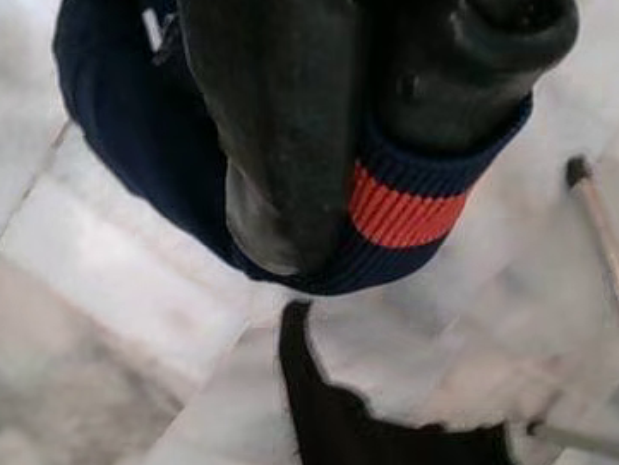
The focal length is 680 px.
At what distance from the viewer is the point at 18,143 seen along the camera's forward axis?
0.693 m

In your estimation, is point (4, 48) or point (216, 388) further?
point (216, 388)

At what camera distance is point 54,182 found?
0.711 m

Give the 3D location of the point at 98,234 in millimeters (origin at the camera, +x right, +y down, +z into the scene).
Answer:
(-224, 3, 741)

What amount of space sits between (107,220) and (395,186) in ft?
2.305

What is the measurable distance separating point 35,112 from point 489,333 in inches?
23.50

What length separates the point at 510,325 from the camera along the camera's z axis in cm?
88.9

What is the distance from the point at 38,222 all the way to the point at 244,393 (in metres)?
0.325

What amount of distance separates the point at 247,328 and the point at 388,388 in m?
0.216

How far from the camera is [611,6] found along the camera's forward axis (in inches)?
28.50

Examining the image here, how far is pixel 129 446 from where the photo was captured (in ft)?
2.859

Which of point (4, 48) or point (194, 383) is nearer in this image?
point (4, 48)

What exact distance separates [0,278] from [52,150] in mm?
158

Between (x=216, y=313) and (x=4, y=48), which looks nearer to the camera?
(x=4, y=48)

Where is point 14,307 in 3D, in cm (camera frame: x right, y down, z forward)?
(-32.6, 8.4, 76.0)

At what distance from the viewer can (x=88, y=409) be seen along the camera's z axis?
2.742 ft

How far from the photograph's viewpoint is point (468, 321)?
87.5 centimetres

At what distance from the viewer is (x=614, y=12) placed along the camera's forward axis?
72.8 cm

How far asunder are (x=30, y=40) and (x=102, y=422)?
1.493ft

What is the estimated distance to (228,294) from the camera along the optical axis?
798mm

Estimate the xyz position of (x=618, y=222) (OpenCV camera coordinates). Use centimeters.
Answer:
(38.3, -1.3, 84.2)
